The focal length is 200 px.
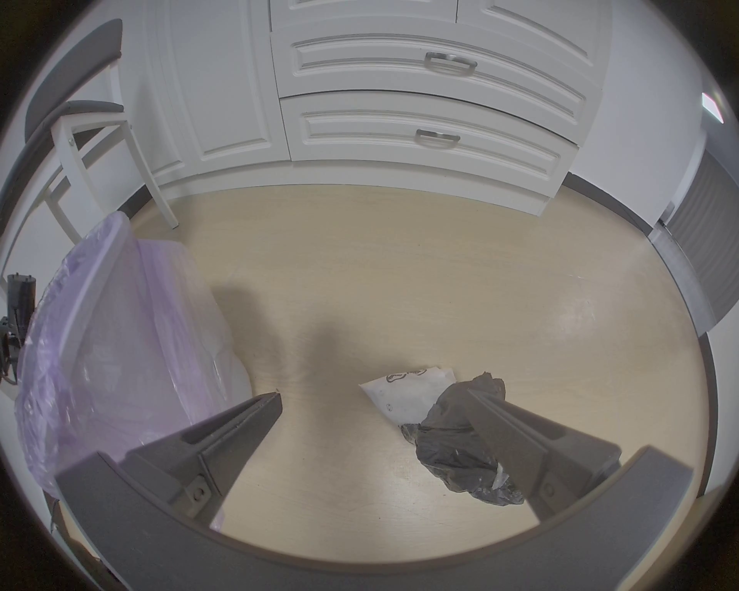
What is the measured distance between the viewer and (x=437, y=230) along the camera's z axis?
17.08 inches

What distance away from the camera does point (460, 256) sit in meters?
0.385

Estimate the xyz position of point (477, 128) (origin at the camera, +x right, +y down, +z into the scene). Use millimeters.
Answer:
(259, -401, 353)

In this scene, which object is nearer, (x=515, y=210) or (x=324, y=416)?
(x=324, y=416)

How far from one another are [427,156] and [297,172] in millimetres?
384

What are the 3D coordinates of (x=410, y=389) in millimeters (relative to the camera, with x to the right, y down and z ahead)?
(43, 97, 194)

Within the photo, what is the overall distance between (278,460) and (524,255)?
23.83 inches

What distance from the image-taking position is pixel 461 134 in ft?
1.239

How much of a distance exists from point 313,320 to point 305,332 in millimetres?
23

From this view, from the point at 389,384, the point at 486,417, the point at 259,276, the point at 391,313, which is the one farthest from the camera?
the point at 259,276

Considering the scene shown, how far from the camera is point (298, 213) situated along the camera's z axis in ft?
1.552

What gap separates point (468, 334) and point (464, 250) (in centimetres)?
19.7

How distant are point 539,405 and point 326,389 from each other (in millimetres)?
316

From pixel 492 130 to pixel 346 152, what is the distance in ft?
1.238

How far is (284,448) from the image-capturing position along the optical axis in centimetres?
20.1

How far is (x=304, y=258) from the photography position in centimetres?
37.9

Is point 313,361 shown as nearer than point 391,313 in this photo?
Yes

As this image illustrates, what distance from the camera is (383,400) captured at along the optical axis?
206 millimetres

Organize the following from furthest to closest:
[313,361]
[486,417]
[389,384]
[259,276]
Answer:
[259,276]
[313,361]
[389,384]
[486,417]

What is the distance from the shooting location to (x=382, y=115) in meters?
0.375

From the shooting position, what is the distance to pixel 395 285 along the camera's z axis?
0.343m

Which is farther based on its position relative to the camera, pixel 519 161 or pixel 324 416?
pixel 519 161

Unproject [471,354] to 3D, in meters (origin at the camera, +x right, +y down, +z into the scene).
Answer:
(0.152, 0.087, 0.271)
